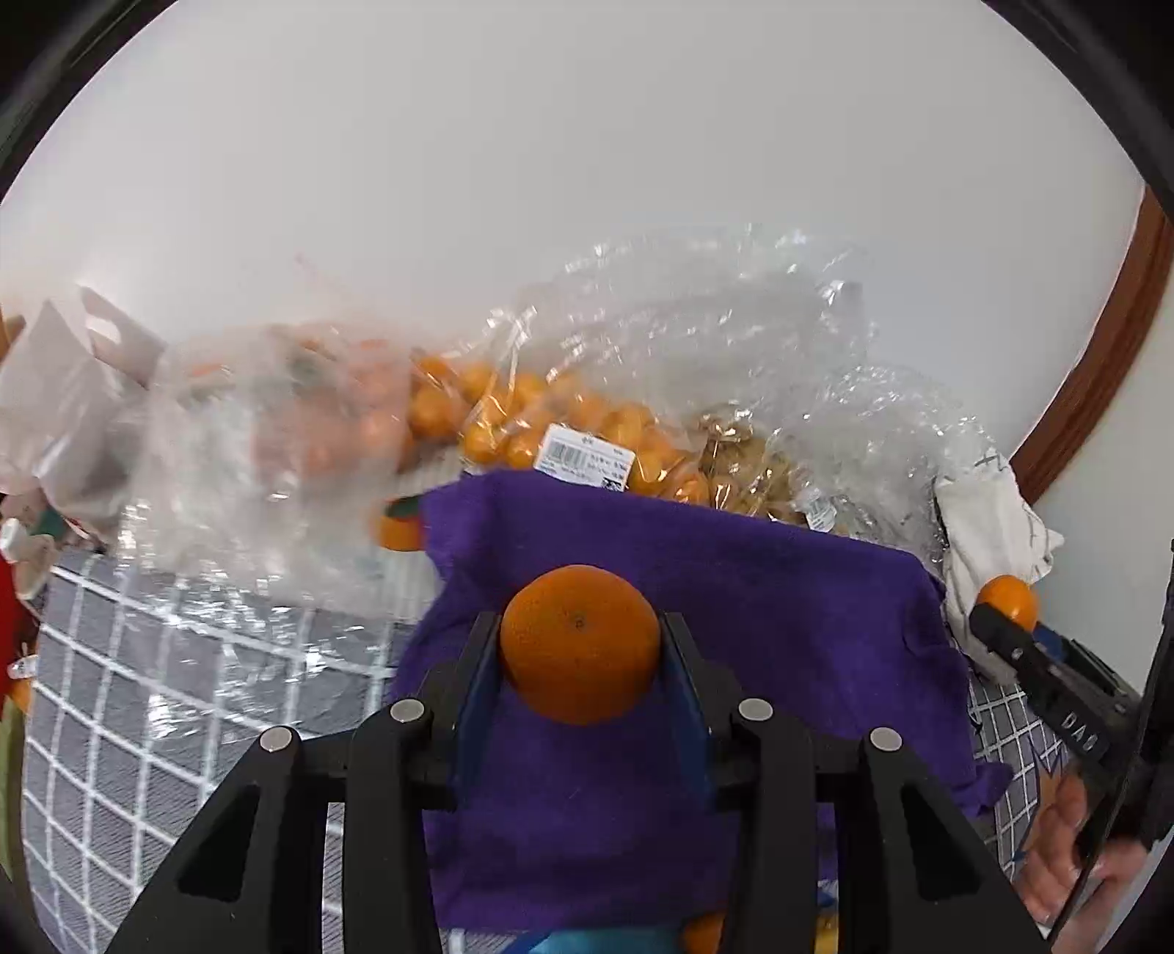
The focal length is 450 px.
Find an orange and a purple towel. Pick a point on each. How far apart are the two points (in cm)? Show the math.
Orange: at (580, 634), depth ≈ 10.1 cm
Purple towel: at (580, 826), depth ≈ 16.2 cm
Difference across the image ≈ 10.9 cm
Depth difference = 16.2 - 10.1 = 6.1 cm
Straight-line distance = √(difference across the image² + depth difference²) = √(10.9² + 6.1²) = 12.5 cm
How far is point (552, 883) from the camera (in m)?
0.136
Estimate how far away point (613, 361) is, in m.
0.286
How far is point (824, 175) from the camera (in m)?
0.224
